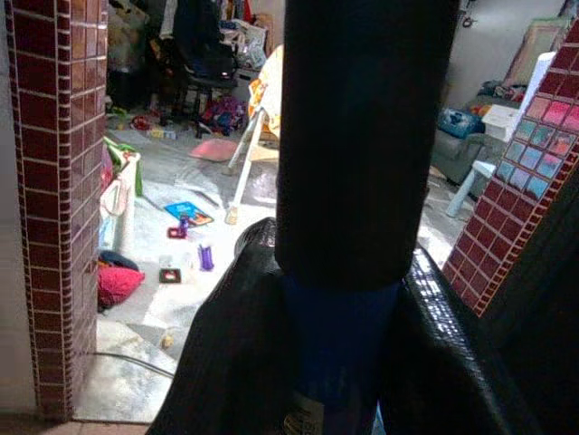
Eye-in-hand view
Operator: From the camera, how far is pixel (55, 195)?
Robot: Roughly 59.8 cm from the viewpoint.
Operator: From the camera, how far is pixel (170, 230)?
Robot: Roughly 163.8 cm from the viewpoint.
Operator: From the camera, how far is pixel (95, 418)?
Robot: Roughly 87.5 cm from the viewpoint.
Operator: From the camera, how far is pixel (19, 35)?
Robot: Roughly 49.2 cm from the viewpoint.
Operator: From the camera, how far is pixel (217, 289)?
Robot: Roughly 6.6 cm from the viewpoint.
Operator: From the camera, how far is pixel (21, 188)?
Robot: Roughly 58.9 cm from the viewpoint.
